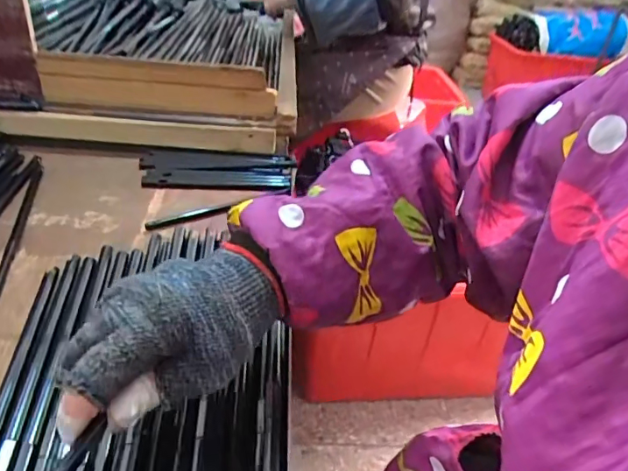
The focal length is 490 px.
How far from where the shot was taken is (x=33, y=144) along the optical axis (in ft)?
2.193

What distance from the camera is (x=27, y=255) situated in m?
0.490

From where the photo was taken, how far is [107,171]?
632 millimetres

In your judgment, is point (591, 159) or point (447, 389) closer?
point (591, 159)

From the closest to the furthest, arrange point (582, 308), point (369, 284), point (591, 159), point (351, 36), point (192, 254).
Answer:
point (582, 308) < point (591, 159) < point (369, 284) < point (192, 254) < point (351, 36)

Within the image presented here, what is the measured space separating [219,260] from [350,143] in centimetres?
96.5

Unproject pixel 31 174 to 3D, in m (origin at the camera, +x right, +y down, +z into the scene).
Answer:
(-0.351, -0.076, 0.608)

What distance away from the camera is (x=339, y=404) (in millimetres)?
1130

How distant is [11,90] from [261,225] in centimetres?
59.0

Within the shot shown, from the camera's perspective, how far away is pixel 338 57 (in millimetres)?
1193

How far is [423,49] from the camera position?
1.327 metres

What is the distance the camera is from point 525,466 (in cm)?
20.5

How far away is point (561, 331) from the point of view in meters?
0.203

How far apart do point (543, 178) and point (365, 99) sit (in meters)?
1.056

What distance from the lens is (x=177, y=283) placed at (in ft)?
0.848

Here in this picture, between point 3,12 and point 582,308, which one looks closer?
point 582,308

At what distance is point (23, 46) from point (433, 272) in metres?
0.626

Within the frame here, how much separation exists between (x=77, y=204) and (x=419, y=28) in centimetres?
100.4

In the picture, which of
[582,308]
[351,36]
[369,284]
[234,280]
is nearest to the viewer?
[582,308]

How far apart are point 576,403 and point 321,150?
102.4 centimetres

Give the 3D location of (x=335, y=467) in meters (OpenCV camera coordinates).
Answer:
(0.043, 0.476, 1.013)

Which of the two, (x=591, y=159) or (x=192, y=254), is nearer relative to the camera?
(x=591, y=159)

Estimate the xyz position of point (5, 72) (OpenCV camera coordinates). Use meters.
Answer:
(-0.426, -0.226, 0.675)
